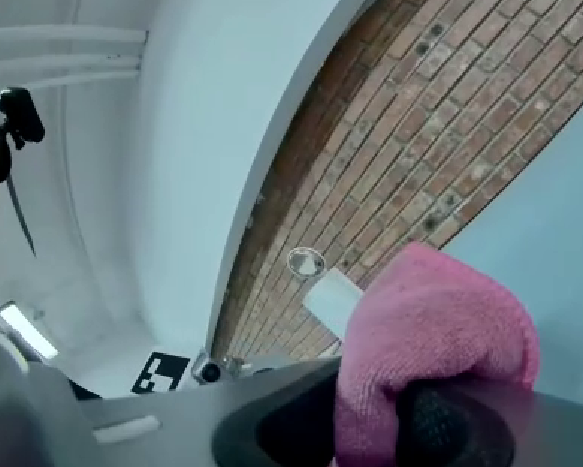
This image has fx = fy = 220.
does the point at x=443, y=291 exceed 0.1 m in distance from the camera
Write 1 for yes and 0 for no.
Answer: 0
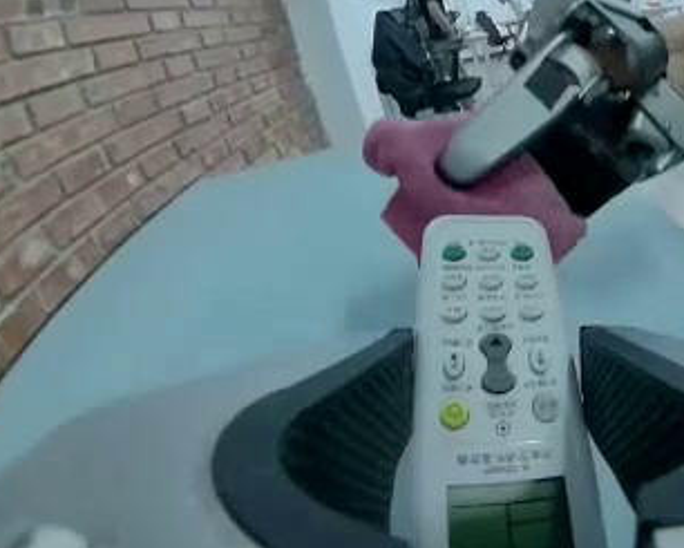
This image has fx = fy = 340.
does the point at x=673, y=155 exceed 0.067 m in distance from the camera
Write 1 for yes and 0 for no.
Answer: 1
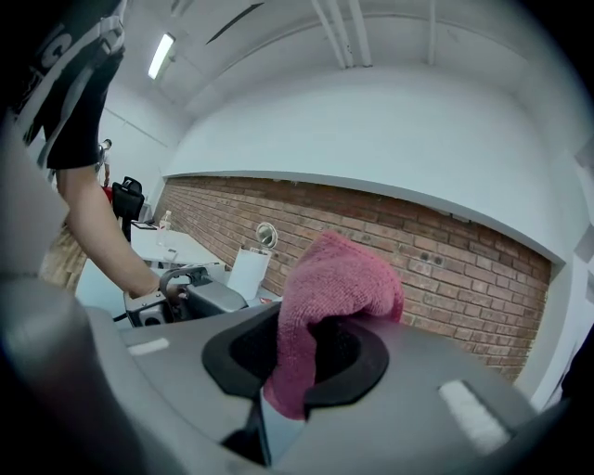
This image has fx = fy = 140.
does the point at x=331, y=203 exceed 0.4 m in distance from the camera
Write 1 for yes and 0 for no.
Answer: 1
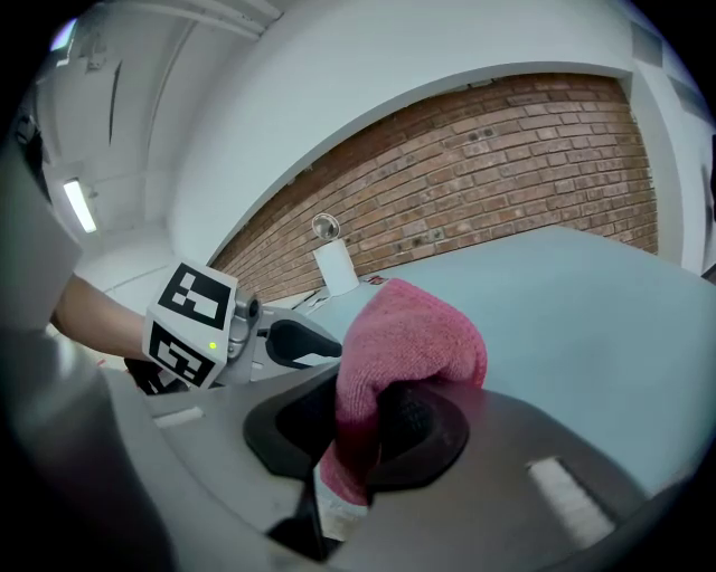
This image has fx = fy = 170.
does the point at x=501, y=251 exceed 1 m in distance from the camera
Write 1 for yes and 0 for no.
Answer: 0
